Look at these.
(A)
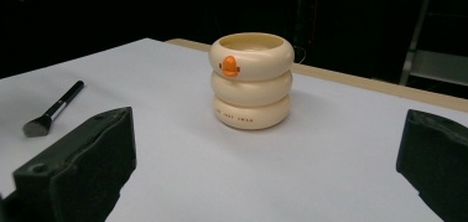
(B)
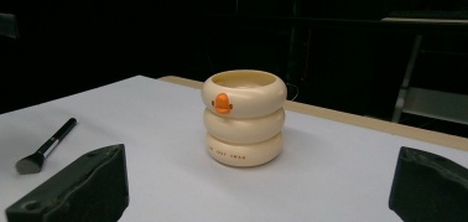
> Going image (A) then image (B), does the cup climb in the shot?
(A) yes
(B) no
B
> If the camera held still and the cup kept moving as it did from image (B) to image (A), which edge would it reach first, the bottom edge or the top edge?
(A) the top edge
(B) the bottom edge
A
